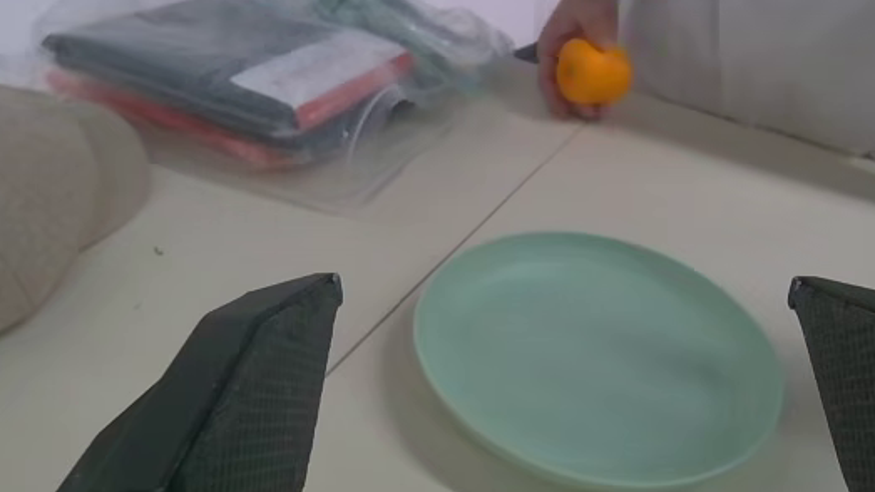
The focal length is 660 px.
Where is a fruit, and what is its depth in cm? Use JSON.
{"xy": [591, 76], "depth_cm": 64.8}
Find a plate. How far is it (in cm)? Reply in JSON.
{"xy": [591, 357], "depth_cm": 36.4}
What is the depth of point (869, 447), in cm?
8.3
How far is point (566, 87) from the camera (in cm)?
66.8
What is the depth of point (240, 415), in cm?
6.7
